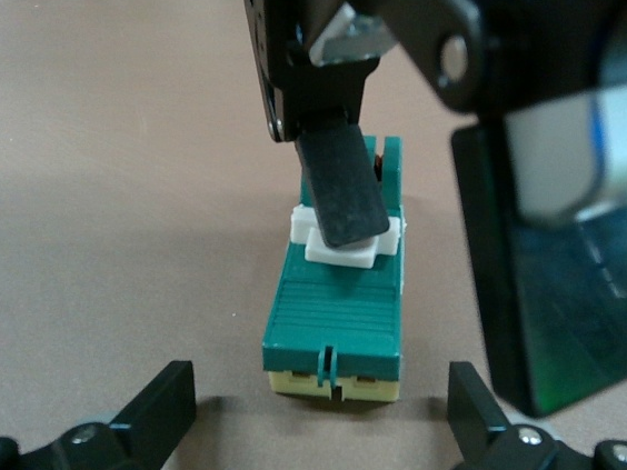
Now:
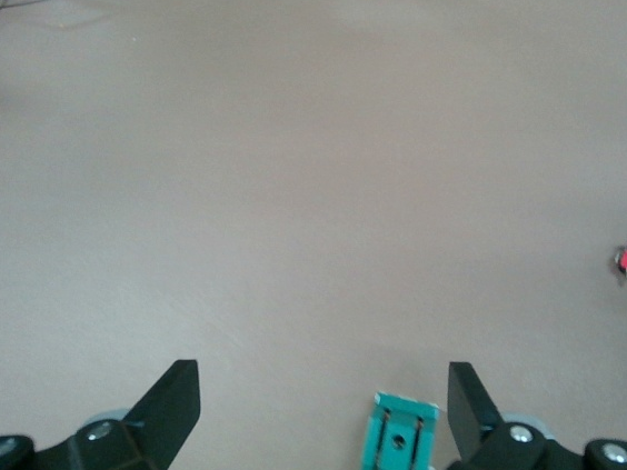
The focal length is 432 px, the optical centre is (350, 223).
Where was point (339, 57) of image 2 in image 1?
hidden
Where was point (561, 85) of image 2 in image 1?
hidden
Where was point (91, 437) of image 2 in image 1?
on the gripper
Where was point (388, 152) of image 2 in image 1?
hidden
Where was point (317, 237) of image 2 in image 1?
[235, 97]
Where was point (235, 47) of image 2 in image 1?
[150, 10]
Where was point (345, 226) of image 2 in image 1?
hidden
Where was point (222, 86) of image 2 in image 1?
[133, 27]
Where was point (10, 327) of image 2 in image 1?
out of view
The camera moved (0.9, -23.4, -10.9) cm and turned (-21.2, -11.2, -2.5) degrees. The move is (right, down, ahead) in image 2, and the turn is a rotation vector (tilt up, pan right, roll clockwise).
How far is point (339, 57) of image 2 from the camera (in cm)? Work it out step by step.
Same point in image 1: hidden, so can't triangulate
Depth ≈ 51.4 cm
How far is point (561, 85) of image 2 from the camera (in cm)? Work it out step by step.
Same point in image 1: hidden, so can't triangulate
Depth ≈ 44.9 cm
